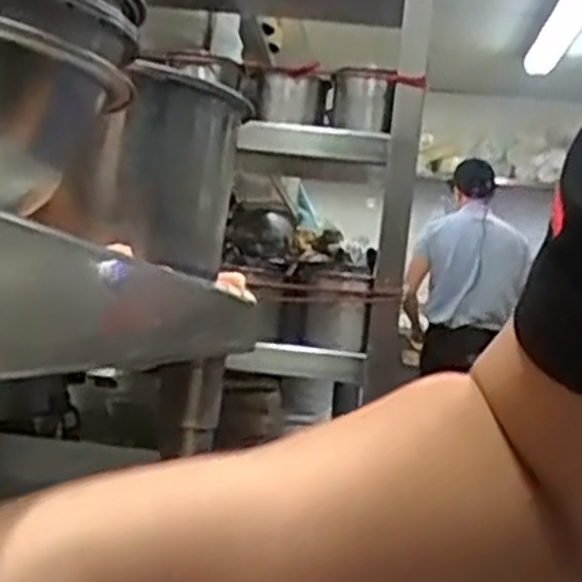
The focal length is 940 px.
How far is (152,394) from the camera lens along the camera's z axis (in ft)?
2.286

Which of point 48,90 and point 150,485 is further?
point 48,90

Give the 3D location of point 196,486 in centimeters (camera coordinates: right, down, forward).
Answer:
(-2.8, 5.9, 28.9)

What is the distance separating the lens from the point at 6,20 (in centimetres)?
32.1

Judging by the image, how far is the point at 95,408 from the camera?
0.664 meters

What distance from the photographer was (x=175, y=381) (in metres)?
0.700

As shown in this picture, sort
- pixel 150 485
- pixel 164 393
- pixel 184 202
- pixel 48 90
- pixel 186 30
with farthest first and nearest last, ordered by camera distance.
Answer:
pixel 186 30 > pixel 164 393 > pixel 184 202 > pixel 48 90 > pixel 150 485

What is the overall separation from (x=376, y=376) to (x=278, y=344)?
0.140 m

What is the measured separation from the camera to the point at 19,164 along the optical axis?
0.369 metres

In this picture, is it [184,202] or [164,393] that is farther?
[164,393]

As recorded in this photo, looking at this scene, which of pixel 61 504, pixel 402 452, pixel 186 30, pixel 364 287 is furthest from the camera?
pixel 186 30

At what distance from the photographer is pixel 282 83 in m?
1.341

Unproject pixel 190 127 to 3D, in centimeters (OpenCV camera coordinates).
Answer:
(-5.9, -9.6, 55.1)

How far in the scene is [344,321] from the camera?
4.160 feet

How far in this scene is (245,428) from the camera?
5.806 ft

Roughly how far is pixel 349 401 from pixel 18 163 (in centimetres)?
120.3

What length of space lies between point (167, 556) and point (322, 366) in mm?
1067

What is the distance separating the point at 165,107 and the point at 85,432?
258mm

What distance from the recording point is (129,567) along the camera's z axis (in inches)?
9.95

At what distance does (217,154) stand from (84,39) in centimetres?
22.6

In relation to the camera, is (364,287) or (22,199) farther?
(364,287)

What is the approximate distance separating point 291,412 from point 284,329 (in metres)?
0.933

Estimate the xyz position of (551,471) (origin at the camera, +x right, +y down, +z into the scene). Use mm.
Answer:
(94, 65, 340)
